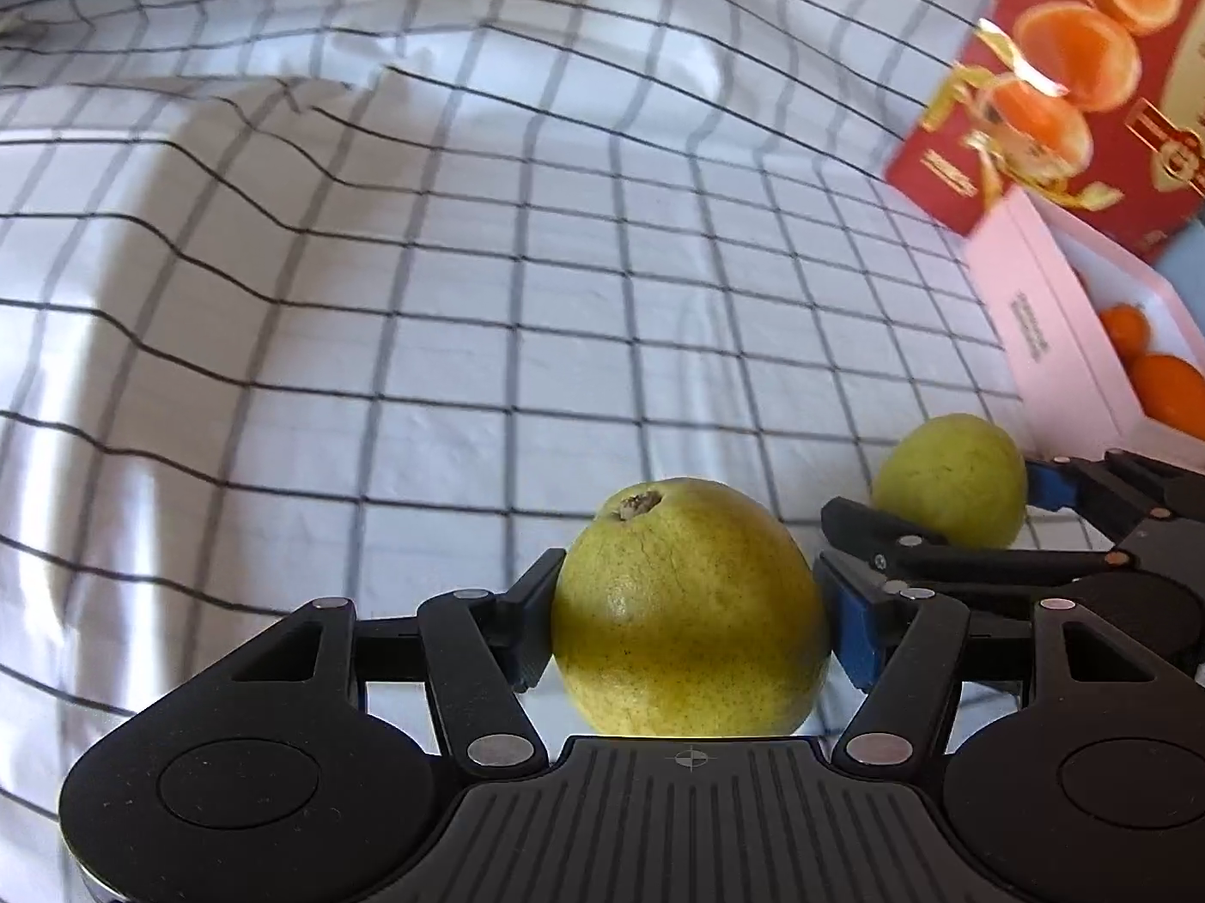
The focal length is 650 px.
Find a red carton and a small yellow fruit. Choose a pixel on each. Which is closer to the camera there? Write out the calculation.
Red carton: pixel (1147, 37), depth: about 28.2 cm
Small yellow fruit: pixel (689, 615), depth: about 10.4 cm
Comparison: 10.4 < 28.2
Closer: small yellow fruit
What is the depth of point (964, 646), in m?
0.081
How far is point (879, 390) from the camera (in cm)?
28.9
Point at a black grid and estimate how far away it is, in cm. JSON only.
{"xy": [393, 266], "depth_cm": 23.3}
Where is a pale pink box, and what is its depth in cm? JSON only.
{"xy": [1023, 254], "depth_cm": 34.9}
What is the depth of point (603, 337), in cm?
25.0
